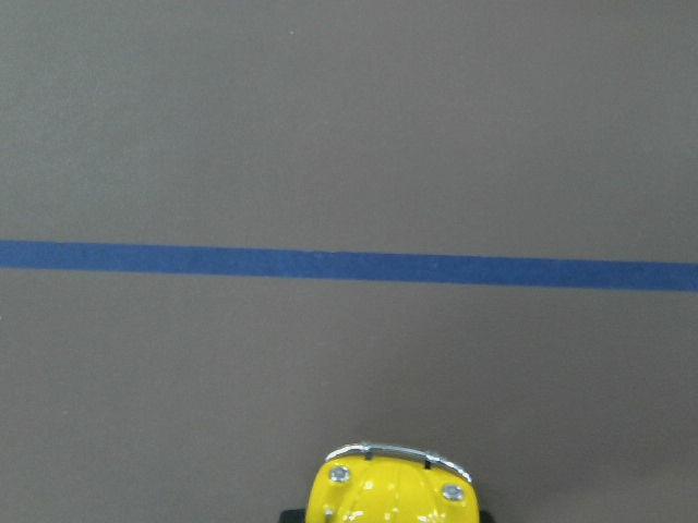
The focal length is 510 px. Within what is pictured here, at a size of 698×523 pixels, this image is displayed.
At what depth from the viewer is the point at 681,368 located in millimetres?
168

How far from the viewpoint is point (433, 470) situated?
143 mm

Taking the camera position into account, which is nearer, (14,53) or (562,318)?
(562,318)

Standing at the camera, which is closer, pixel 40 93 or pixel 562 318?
pixel 562 318

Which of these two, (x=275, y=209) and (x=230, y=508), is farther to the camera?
(x=275, y=209)

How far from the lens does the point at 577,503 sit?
160 mm

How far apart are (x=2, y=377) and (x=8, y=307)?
0.024m

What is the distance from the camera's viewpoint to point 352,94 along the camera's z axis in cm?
19.1

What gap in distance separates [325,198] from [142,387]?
0.090 meters

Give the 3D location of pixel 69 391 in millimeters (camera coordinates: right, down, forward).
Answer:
(-94, 43, 169)

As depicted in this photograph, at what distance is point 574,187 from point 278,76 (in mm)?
117

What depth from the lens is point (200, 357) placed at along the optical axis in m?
0.171

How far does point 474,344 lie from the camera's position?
0.561ft

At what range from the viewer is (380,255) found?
0.583 ft

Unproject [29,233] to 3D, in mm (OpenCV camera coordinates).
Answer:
(-114, -11, 181)

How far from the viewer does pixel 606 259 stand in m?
0.176

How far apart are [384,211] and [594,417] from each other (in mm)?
98

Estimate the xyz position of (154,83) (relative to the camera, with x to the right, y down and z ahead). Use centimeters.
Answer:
(-7.4, -6.9, 19.3)

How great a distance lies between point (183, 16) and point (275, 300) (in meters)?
0.119

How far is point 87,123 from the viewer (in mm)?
190

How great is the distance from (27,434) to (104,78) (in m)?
0.131
